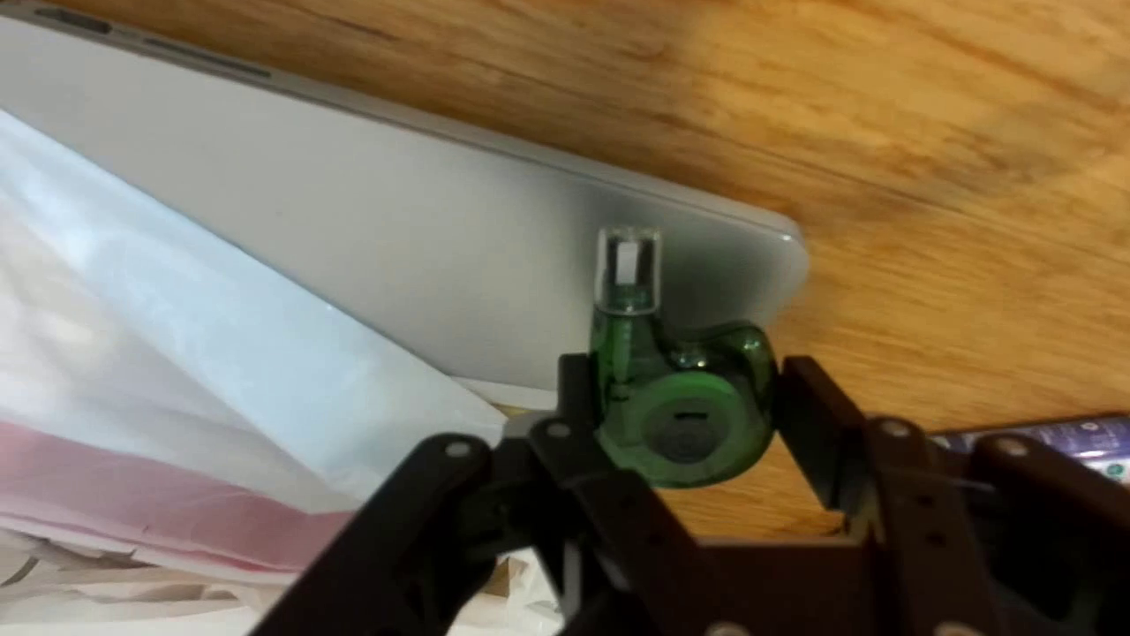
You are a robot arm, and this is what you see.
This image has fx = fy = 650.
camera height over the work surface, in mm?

approximately 141 millimetres

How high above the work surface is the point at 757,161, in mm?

approximately 0 millimetres

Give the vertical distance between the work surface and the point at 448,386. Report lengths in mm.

approximately 22 millimetres

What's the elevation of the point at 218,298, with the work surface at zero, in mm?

approximately 28 millimetres

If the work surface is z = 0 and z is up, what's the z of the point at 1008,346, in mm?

approximately 0 millimetres

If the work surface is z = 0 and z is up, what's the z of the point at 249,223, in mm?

approximately 16 millimetres

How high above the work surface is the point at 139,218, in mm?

approximately 21 millimetres

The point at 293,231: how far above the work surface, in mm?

approximately 15 millimetres

